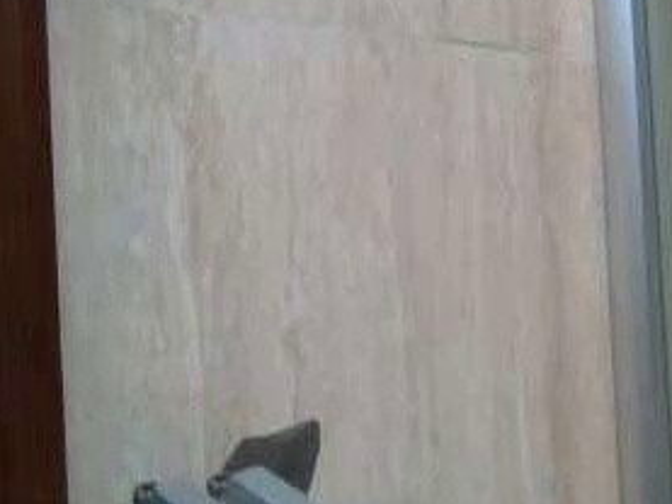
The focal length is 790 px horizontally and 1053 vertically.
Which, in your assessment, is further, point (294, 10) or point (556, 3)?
point (556, 3)

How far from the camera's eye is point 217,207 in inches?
19.96

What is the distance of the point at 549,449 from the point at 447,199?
19.0cm

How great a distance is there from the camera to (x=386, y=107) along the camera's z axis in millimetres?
579

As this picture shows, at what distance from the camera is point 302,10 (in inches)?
21.37

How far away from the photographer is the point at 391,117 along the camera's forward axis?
580 mm

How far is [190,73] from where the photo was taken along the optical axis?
50.1 cm

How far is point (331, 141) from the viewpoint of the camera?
553mm

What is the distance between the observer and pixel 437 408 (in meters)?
0.59

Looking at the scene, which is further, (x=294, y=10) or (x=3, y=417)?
(x=294, y=10)

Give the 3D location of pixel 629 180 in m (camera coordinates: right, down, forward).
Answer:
(0.268, -0.049, 0.694)

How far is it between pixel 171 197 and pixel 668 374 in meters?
0.46

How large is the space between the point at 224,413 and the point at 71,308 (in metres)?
0.10

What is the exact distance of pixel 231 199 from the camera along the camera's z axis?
51.2 cm

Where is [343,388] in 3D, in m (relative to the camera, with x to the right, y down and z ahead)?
(0.006, 0.070, 0.551)

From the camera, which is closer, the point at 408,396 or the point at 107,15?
the point at 107,15

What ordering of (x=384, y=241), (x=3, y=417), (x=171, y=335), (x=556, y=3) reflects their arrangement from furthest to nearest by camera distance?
1. (x=556, y=3)
2. (x=384, y=241)
3. (x=171, y=335)
4. (x=3, y=417)

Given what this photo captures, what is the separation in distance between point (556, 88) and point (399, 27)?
176mm

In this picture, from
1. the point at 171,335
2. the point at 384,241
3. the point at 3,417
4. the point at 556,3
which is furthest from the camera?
the point at 556,3

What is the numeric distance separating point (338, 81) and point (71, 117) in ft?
0.58

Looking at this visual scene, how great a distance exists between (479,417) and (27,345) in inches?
12.99

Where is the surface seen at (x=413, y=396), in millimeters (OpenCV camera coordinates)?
(57, 79, 582)

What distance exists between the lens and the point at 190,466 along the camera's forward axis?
19.54 inches
